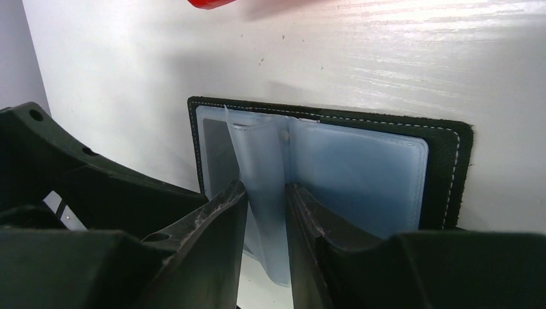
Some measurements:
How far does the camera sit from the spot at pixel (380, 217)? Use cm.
11.8 cm
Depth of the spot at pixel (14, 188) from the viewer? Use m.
0.142 m
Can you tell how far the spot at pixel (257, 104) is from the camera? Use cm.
15.5 cm
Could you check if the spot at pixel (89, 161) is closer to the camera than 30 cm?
yep
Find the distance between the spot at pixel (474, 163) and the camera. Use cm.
9.8 cm
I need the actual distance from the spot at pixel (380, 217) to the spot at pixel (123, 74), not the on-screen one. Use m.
0.246 m
